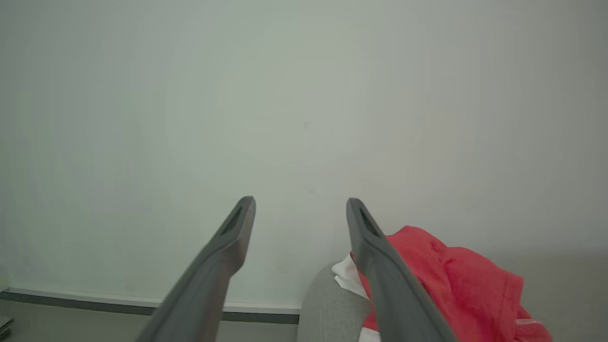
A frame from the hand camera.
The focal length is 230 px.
estimated depth of pixel 219,82 (mm): 494
pixel 261,299 depth (mm): 689
pixel 305,81 camera range (mm): 480
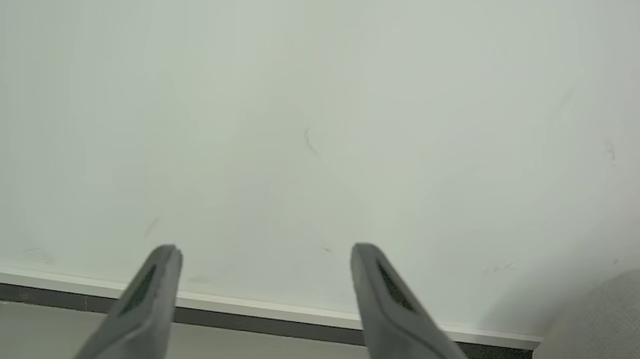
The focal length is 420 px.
estimated depth of pixel 610,307 (mm): 589
pixel 506,54 depth (mm): 570
pixel 489,152 camera range (mm): 628
